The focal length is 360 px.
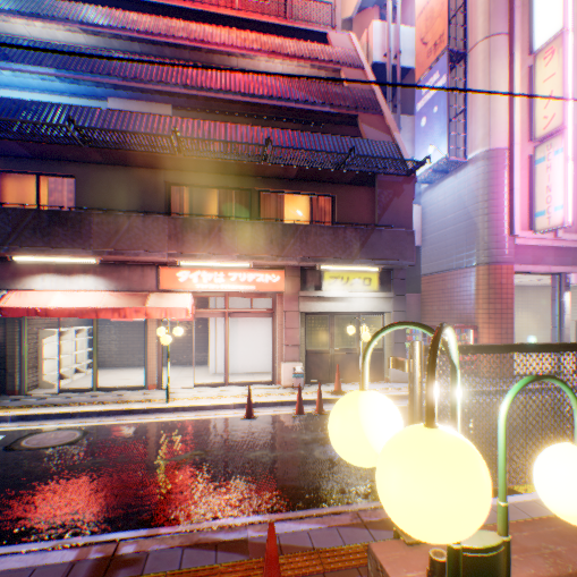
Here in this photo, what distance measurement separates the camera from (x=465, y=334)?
14.3 m

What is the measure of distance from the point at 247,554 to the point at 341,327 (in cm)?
1265

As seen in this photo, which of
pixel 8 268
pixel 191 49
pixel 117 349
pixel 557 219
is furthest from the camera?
pixel 117 349

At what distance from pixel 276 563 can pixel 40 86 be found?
16.6 m

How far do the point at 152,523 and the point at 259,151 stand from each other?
373 inches

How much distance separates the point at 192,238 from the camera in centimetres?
1116

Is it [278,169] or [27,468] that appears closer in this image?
[27,468]

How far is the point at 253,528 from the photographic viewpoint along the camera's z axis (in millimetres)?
4056

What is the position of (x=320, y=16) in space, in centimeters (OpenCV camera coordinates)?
(165, -1353, 1918)

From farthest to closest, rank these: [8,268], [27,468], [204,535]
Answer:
1. [8,268]
2. [27,468]
3. [204,535]

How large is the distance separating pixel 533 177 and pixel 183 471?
1568cm

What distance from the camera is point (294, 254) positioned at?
1166 centimetres

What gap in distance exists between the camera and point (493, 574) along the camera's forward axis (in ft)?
3.59

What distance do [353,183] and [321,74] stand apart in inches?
288

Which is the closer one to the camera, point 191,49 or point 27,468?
point 27,468

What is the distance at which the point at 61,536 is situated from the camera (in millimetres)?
4361

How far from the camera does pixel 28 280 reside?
11.3 meters

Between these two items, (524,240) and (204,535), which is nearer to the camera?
(204,535)

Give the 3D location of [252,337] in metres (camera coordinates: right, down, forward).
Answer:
(-1.52, 2.14, 15.56)

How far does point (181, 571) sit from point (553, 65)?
719 inches

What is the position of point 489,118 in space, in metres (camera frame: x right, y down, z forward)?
(8.00, -6.70, 14.54)

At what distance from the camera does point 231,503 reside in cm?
503

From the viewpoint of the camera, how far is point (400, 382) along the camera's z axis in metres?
12.9
